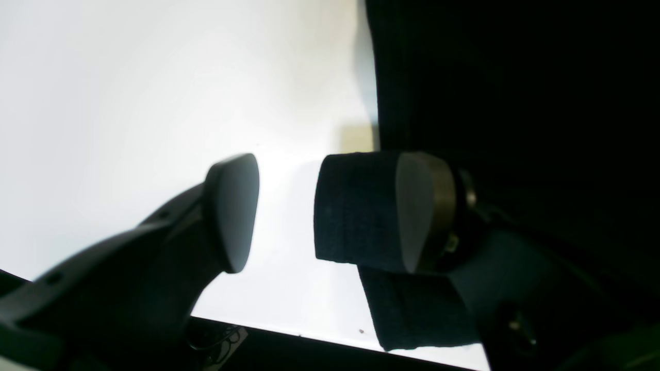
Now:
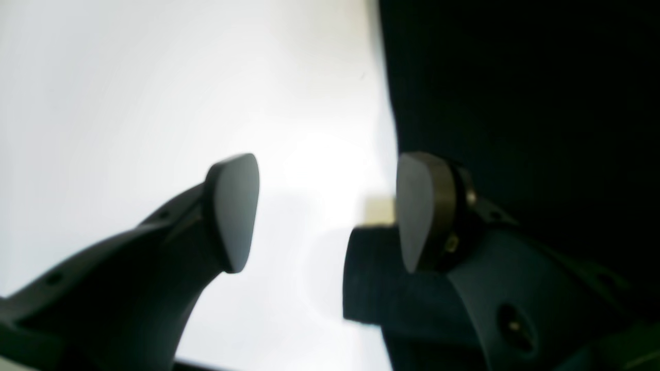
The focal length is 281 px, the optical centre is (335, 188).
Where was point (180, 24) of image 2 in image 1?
out of view
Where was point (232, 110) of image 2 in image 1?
[193, 33]
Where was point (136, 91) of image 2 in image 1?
[83, 15]
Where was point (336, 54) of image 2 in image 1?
out of view
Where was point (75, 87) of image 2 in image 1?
[15, 14]
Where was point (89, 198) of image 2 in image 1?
[37, 141]
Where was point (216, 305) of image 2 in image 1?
hidden
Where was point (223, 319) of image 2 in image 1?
hidden
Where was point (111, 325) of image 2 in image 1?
on the gripper
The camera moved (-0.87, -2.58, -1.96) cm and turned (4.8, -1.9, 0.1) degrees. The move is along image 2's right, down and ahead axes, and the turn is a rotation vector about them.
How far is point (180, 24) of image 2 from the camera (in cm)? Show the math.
In image 1: out of view, so can't triangulate
Estimated depth ≈ 22.4 cm
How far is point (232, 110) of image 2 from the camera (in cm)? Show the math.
In image 1: (193, 33)
Lens distortion: small
With the camera's turn undone = (193, 33) rotated by (-4.8, 1.9, -0.1) degrees = (210, 65)
Disparity in y = 65 - 110 = -45 px
Pixels from centre = 65 - 188 = -123 px
Depth = (focal length * move down - pixels from centre * move ahead) / disparity = (281 * (-2.58) - (-123) * (-1.96)) / (-45) = (-724.98 - 241.08) / (-45) = -966.06 / (-45) = 21.5 cm
